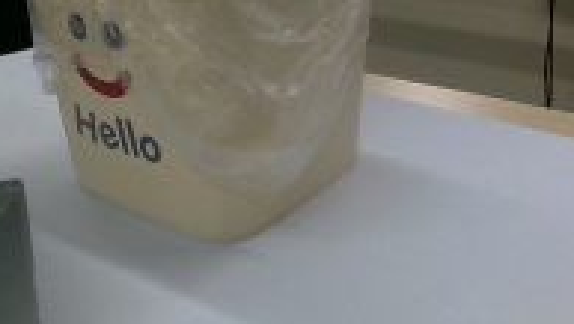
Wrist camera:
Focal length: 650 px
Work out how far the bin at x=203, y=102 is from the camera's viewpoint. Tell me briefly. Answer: The estimated depth of the bin at x=203, y=102 from the camera is 29.9 cm.
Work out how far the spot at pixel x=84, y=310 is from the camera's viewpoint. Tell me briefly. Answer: The estimated depth of the spot at pixel x=84, y=310 from the camera is 28.5 cm.
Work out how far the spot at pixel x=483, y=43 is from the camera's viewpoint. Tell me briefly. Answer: The estimated depth of the spot at pixel x=483, y=43 from the camera is 159.2 cm.
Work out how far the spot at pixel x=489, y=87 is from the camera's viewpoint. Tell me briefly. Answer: The estimated depth of the spot at pixel x=489, y=87 from the camera is 162.6 cm.
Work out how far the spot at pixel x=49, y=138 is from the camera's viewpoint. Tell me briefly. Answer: The estimated depth of the spot at pixel x=49, y=138 from the camera is 46.8 cm.
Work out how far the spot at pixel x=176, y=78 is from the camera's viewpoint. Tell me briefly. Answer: The estimated depth of the spot at pixel x=176, y=78 from the camera is 29.7 cm.
